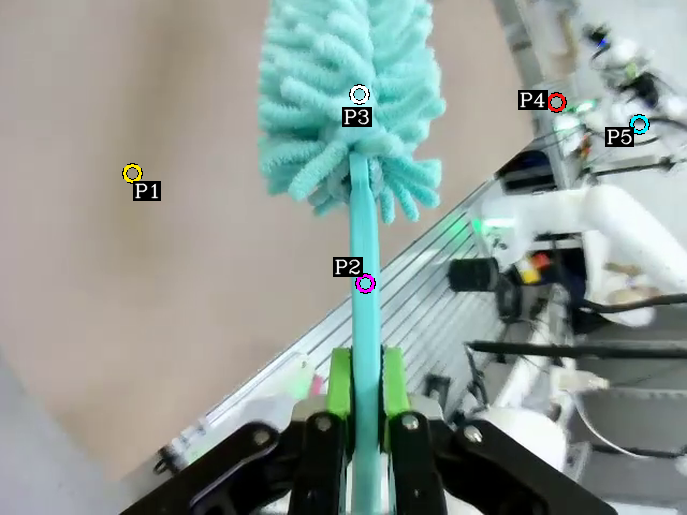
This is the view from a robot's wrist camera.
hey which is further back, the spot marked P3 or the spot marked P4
the spot marked P4
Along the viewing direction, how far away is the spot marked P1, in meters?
0.298 m
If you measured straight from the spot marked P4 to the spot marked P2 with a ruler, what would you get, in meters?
2.254 m
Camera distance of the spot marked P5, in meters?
0.792 m
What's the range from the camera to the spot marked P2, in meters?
0.132 m
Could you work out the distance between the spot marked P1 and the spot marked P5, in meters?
1.141 m
